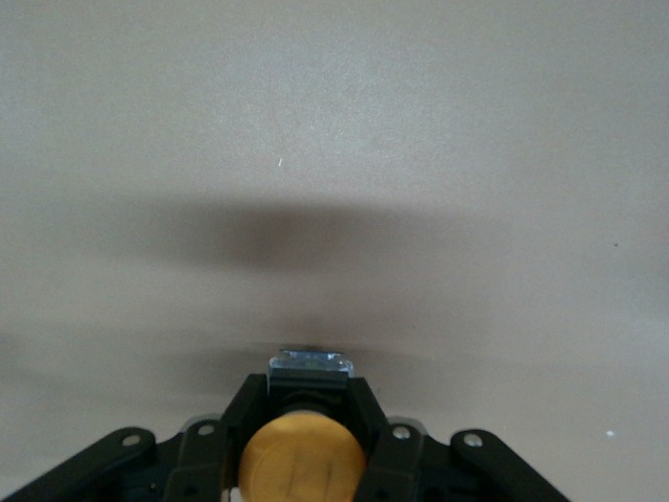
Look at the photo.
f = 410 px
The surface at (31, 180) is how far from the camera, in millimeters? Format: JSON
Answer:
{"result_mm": 183}
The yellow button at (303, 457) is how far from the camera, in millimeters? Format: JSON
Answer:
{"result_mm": 116}
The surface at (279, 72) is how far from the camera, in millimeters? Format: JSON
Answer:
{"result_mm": 180}
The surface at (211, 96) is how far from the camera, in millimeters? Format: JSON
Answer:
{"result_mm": 180}
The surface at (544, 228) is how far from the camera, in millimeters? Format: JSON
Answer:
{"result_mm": 199}
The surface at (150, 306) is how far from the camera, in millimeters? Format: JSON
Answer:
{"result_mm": 196}
